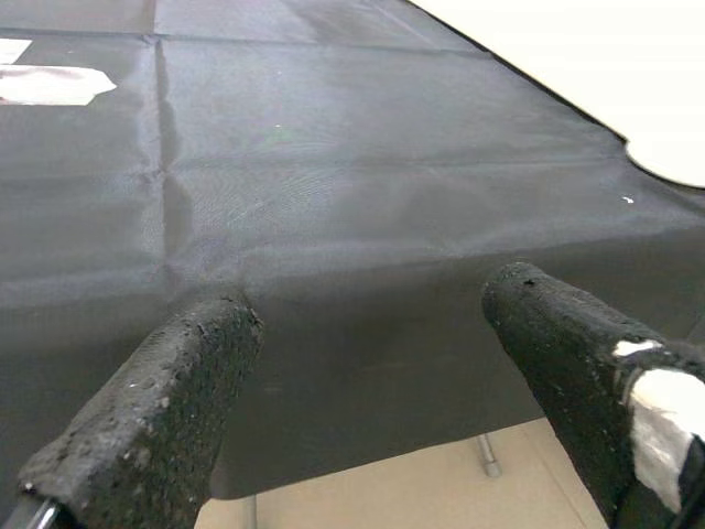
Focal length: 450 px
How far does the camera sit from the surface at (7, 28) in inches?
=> Its depth is about 12.0 inches.
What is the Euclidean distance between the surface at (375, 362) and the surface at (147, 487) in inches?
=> My estimate is 4.6 inches.
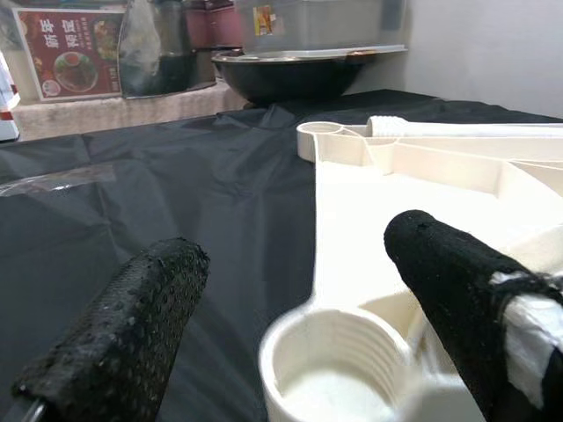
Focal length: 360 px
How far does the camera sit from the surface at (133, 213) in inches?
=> Its depth is about 11.8 inches.
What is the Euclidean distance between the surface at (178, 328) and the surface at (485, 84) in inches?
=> My estimate is 29.1 inches.
